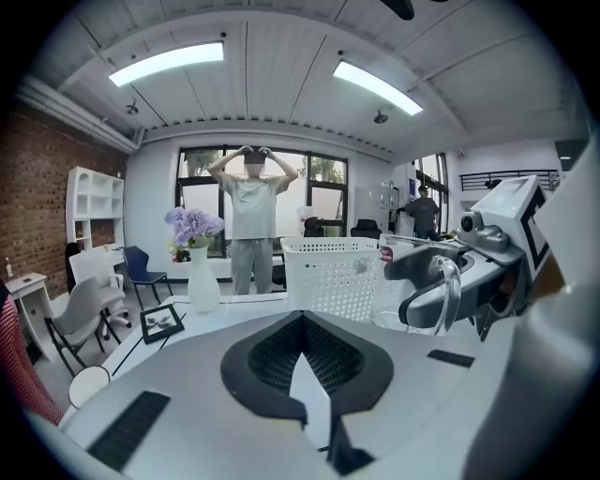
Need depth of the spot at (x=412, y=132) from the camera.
188.5 cm
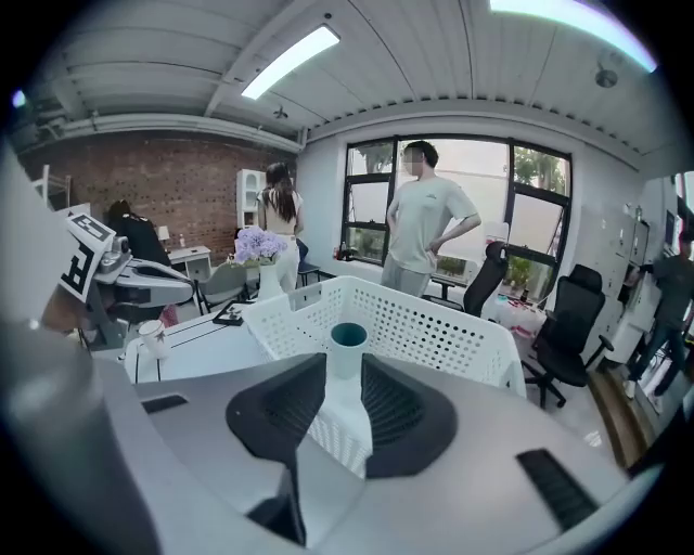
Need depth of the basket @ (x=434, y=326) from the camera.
27.6 cm
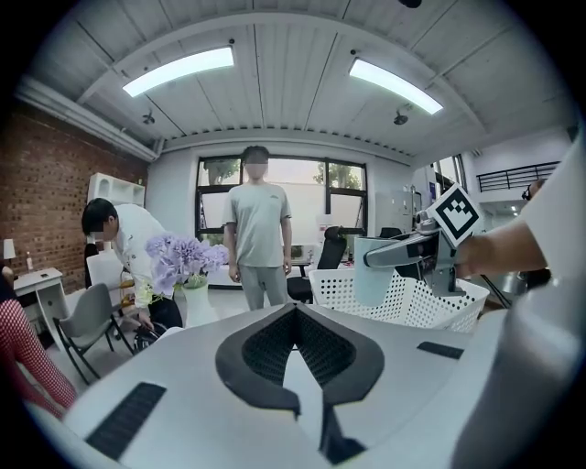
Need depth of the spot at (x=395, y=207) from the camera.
212.6 cm
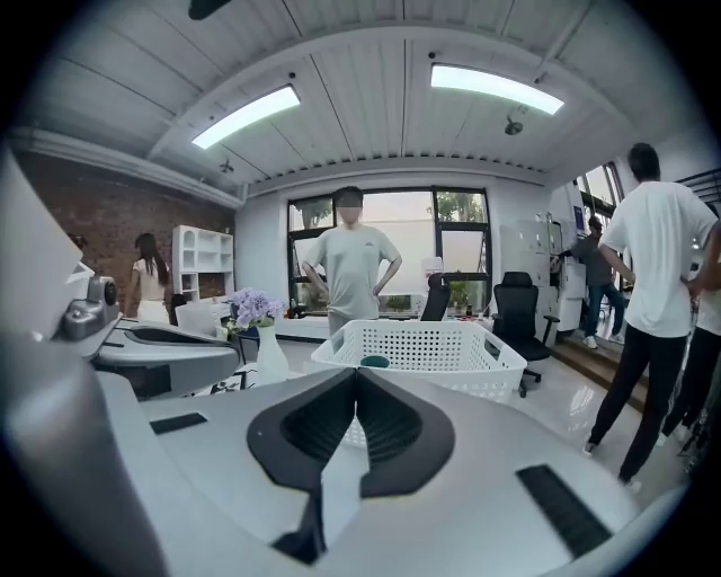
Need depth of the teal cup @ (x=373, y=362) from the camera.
44.0 cm
